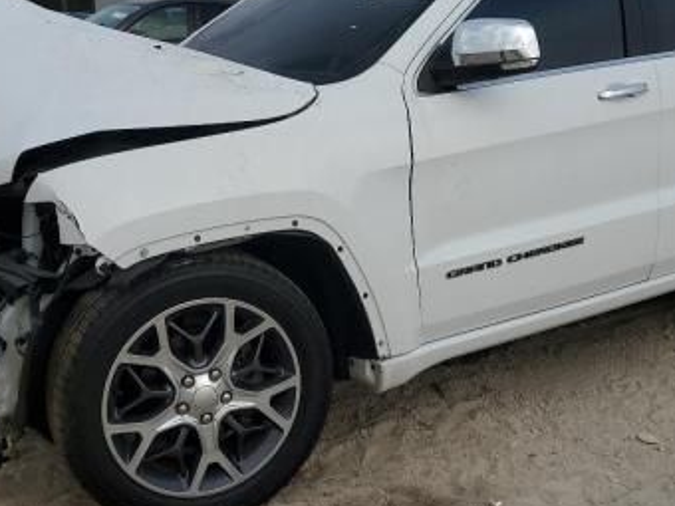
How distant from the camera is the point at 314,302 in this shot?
138 inches

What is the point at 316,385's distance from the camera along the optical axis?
3.33 meters

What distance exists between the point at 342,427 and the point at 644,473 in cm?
112

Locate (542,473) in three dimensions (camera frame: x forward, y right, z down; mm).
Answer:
(3567, 704, 754)

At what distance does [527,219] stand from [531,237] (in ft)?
0.21

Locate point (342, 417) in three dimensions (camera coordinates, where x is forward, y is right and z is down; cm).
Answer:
(409, 2, 64)

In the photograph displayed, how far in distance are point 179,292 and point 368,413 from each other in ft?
4.37

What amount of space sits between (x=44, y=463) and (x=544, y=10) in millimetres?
2457

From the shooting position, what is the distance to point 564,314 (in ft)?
12.8

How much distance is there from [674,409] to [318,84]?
75.0 inches

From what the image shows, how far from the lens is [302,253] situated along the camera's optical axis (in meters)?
3.39

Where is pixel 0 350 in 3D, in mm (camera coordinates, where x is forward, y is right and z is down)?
(3161, -1014, 293)

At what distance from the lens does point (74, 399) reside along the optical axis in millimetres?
2973

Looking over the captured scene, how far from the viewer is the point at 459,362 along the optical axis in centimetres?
458

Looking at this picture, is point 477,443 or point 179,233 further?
point 477,443

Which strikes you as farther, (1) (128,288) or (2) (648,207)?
(2) (648,207)

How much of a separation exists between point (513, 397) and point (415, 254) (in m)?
1.06

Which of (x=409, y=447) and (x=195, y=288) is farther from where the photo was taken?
(x=409, y=447)

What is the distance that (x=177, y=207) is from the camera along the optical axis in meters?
2.97

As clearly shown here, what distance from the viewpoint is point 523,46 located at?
3.28 meters

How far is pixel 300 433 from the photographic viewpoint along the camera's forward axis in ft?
11.0
